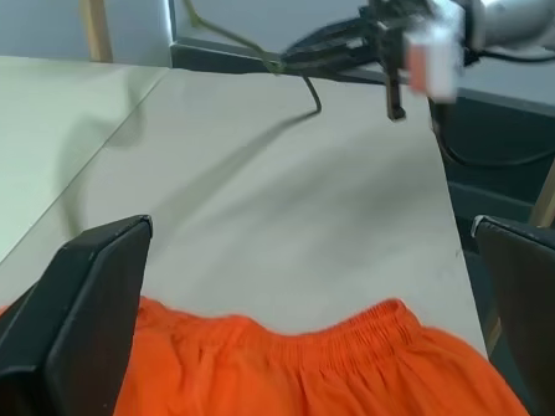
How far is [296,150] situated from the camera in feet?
1.862

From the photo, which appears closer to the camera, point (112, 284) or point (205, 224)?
point (112, 284)

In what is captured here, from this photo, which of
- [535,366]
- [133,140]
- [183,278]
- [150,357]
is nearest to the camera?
[535,366]

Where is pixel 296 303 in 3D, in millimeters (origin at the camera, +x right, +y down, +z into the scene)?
(14, 73, 381)

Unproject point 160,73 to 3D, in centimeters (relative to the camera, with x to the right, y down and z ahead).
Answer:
(-18.2, -20.9, 75.9)

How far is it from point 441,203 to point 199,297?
256 mm

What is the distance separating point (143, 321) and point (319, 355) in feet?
0.389

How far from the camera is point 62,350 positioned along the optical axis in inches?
2.46

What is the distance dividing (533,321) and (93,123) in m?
0.617

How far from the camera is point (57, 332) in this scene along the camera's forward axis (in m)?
0.063

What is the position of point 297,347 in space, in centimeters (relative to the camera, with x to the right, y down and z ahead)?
(1.3, 9.2, 32.6)

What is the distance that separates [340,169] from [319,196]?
2.25 inches

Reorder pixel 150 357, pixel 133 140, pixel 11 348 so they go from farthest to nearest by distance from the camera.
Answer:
pixel 133 140
pixel 150 357
pixel 11 348

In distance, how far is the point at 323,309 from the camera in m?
0.377

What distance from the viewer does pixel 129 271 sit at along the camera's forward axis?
0.090 m

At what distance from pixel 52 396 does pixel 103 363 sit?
0.047 feet

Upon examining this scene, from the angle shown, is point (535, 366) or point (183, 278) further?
point (183, 278)

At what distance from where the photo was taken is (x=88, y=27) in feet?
2.557

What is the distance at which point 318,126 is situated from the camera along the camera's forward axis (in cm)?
61.5

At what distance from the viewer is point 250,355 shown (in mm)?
304

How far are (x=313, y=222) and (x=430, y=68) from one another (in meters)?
0.189

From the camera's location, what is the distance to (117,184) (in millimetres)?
510

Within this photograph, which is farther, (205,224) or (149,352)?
(205,224)
